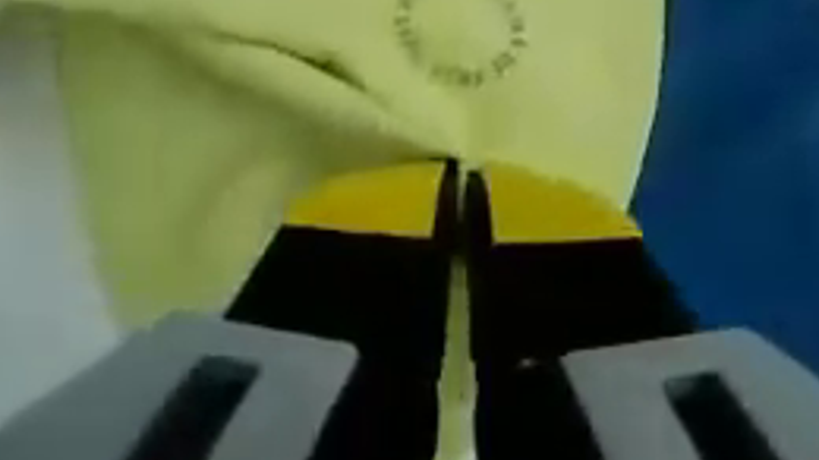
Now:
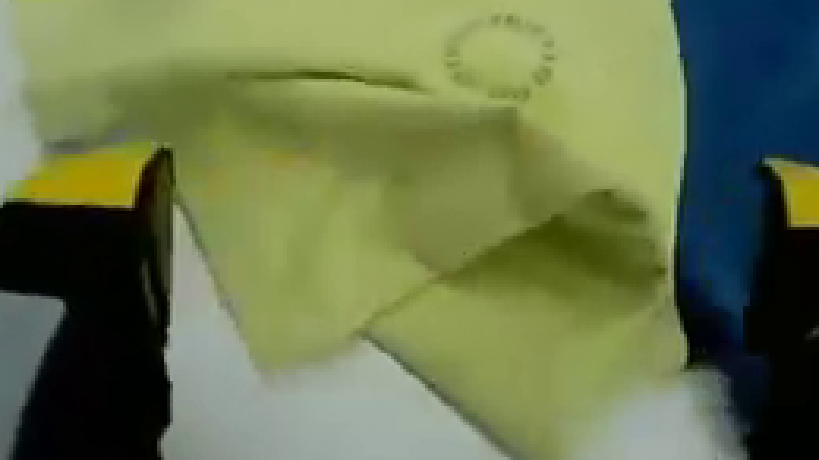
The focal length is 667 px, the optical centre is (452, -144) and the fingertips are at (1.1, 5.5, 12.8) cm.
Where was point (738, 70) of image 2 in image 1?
[713, 113]
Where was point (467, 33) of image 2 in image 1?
out of view
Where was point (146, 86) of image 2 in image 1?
out of view
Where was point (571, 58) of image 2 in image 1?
[537, 48]
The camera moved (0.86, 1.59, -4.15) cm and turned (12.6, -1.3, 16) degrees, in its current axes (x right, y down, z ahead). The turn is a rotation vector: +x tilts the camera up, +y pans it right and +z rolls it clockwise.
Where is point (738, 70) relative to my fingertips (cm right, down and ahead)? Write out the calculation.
In image 1: (713, 113)
Lens distortion: large, but it mostly cancels out here
Without the rotation = (713, 113) rotated by (-12.6, 1.3, -16) degrees = (849, 203)
Disparity in y = 203 - 70 = 133 px
Pixels from centre = 203 - (-144) = 347 px
Depth = (focal length * move down - pixels from centre * move ahead) / disparity = (667 * 1.59 - 347 * (-4.15)) / 133 = (1060.53 - (-1440.05)) / 133 = 2500.58 / 133 = 18.8 cm
Right of the camera ~ 9.0 cm
Down from the camera ~ 6.7 cm
Offset = (right, down, depth) - fingertips = (9.0, 6.7, 18.8) - (1.1, 5.5, 12.8) = (7.9, 1.2, 6.0) cm
Would the fingertips close on that exact spot? no
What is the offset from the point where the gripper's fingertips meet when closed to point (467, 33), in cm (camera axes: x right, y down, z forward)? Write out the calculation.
In image 1: out of view, so can't triangulate
Estimated depth ~ 20.9 cm
Right of the camera ~ 0.5 cm
Down from the camera ~ 5.7 cm
Offset = (right, down, depth) - fingertips = (0.5, 5.7, 20.9) - (1.1, 5.5, 12.8) = (-0.6, 0.2, 8.1) cm
Would the fingertips close on that exact spot? no
